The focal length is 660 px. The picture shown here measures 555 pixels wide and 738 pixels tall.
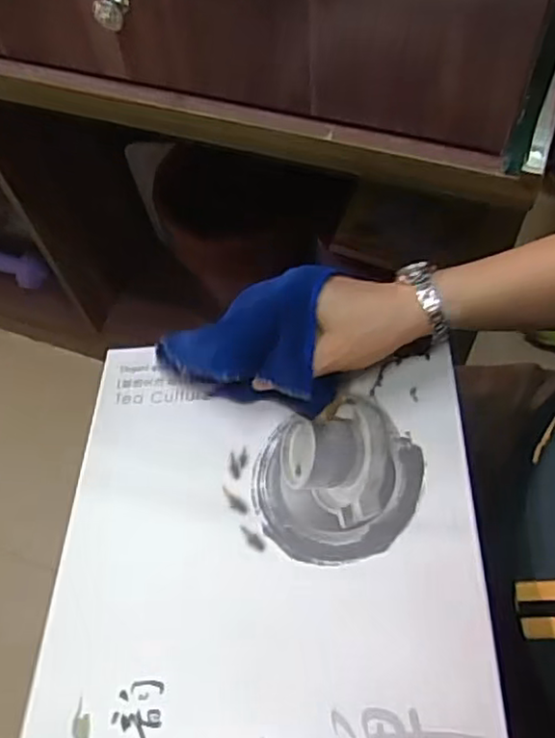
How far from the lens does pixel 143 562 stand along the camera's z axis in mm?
436

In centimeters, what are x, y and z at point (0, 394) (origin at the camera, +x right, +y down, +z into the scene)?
(-53.8, 5.0, 127.3)

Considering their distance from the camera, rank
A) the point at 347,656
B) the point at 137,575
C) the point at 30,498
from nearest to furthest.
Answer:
1. the point at 347,656
2. the point at 137,575
3. the point at 30,498

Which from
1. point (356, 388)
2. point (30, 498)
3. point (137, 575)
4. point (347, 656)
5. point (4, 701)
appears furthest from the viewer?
point (30, 498)

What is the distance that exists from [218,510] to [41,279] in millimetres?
810

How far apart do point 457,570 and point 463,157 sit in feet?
0.923

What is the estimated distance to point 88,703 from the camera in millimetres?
398

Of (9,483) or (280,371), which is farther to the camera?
(9,483)

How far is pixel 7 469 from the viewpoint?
3.891 ft

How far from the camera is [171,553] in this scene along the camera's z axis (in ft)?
1.438

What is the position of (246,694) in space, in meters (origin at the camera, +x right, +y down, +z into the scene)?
(-0.018, 0.186, 0.385)

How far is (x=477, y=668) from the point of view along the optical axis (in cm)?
36.5

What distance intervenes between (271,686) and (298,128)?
0.381m

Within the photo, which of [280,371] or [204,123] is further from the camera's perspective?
[204,123]

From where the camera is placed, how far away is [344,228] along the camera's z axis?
2.499ft

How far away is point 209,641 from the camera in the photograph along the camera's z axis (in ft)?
1.333

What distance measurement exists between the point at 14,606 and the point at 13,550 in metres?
0.089

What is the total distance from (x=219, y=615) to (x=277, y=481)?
0.094m

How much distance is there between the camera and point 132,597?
1.398 ft

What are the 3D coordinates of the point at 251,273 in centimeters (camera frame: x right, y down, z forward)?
(-3.3, -12.3, 84.4)

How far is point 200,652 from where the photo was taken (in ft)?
1.324

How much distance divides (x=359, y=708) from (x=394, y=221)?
0.505m

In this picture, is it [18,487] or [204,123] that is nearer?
[204,123]
